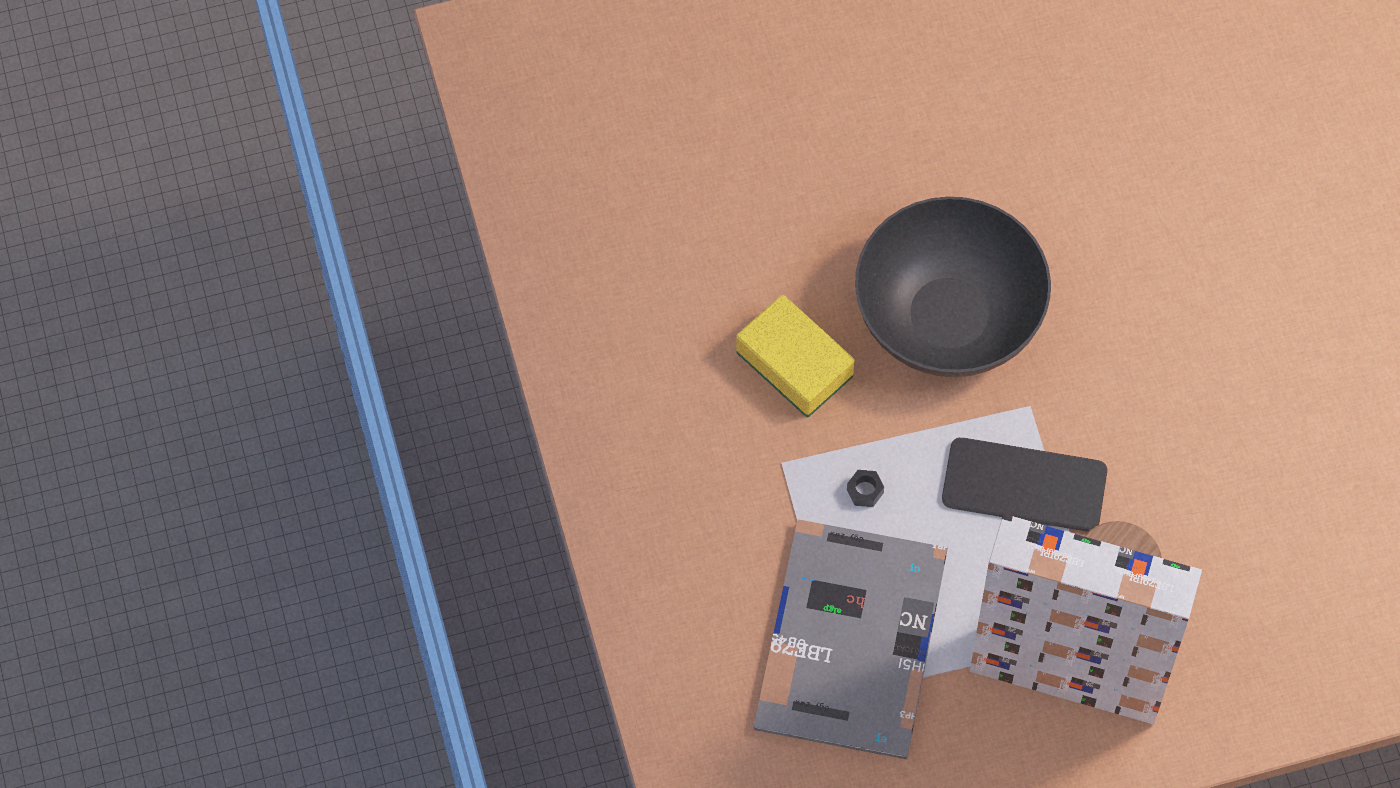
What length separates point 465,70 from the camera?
12.069 feet

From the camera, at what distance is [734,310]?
3560 mm

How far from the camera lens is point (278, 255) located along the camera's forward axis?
443.8 cm

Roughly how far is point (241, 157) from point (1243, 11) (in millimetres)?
1416

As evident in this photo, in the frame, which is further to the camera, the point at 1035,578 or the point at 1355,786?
the point at 1355,786

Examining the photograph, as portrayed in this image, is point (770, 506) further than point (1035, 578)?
Yes

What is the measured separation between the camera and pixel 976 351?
353.0 centimetres

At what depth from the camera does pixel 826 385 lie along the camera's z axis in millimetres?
3481

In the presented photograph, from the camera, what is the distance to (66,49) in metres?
4.566

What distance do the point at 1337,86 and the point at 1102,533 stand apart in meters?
0.649

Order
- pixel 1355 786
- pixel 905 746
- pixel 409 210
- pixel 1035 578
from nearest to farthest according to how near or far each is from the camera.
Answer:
1. pixel 1035 578
2. pixel 905 746
3. pixel 1355 786
4. pixel 409 210

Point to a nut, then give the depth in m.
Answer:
(870, 479), 3.468 m

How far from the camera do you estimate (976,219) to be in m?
3.547

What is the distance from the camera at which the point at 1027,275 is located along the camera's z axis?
11.591 feet

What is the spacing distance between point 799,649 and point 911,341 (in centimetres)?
35.2

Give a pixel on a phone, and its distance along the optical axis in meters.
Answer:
[1024,484], 3.466 meters

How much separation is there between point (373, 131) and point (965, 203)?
3.953 ft

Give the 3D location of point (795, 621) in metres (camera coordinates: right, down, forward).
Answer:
(0.093, 0.222, 3.407)

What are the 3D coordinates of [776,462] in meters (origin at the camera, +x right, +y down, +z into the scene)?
(0.076, 0.068, 3.490)
